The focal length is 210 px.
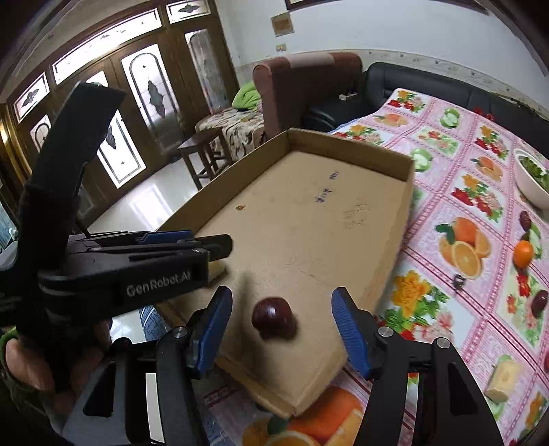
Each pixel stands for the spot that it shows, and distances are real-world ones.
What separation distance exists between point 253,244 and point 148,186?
2785 millimetres

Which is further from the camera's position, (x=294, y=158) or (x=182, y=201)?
(x=182, y=201)

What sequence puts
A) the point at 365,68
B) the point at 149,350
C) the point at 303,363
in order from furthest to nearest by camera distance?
1. the point at 365,68
2. the point at 303,363
3. the point at 149,350

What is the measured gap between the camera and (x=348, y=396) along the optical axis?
4.45 inches

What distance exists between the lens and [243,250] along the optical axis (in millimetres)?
208

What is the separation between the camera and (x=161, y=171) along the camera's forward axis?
251.1 cm

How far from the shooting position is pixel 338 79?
4.009 feet

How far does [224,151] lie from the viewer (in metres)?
1.748

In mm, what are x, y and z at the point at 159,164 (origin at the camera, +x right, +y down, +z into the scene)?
(-1699, -1019, 2514)

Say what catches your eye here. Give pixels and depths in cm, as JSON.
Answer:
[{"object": "tray", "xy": [349, 142], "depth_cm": 26.7}, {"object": "dark red round fruit", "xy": [272, 317], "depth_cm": 13.9}]

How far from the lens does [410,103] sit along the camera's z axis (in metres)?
0.382

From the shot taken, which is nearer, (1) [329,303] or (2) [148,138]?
(1) [329,303]

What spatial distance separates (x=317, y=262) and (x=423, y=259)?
0.358ft

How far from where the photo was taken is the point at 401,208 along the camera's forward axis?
7.91 inches

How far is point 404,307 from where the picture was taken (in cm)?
14.9

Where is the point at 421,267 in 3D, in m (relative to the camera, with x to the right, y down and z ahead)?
(0.135, 0.029, 0.169)

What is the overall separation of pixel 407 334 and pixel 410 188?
0.145 metres

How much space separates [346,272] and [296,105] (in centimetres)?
135.6
